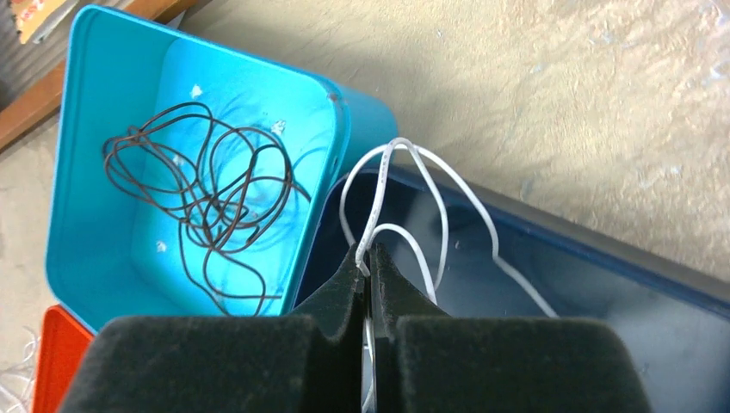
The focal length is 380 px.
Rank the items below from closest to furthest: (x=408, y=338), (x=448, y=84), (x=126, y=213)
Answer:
(x=408, y=338), (x=448, y=84), (x=126, y=213)

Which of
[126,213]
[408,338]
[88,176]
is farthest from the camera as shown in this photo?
[126,213]

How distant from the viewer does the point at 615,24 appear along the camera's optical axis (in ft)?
0.488

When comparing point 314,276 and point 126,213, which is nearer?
point 314,276

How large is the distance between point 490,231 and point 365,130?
0.235 feet

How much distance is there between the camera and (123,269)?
0.285 meters

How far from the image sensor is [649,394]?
0.154m

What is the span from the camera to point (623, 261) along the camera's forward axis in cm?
11.2

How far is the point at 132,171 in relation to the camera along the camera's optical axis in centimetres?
26.5

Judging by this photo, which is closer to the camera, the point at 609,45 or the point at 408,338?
the point at 408,338

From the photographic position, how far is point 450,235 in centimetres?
18.2

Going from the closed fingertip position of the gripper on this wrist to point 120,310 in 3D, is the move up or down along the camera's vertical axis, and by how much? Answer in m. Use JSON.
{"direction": "down", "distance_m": 0.051}

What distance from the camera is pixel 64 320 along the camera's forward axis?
25.8cm

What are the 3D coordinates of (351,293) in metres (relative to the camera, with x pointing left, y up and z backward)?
(0.005, -0.020, -0.092)

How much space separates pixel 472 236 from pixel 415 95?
75 millimetres

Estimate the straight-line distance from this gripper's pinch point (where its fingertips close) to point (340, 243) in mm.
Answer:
15

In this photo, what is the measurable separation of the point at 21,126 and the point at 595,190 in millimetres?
422

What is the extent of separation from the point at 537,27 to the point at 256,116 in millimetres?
159

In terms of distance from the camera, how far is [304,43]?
211 millimetres

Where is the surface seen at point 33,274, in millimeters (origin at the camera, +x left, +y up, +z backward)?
(336, -61, -367)

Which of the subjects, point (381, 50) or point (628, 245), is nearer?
point (628, 245)

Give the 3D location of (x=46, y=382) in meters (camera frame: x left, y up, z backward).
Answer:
(0.235, -0.123, -0.267)

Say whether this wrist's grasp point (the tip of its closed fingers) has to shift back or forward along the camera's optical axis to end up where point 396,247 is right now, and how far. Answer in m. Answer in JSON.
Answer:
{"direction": "forward", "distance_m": 0.044}

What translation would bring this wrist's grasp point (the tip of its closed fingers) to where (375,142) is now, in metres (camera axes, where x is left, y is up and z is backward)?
(-0.003, 0.046, -0.013)

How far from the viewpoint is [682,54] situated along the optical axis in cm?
14.1

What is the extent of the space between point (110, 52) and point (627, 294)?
0.303 metres

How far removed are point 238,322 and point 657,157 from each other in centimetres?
17.2
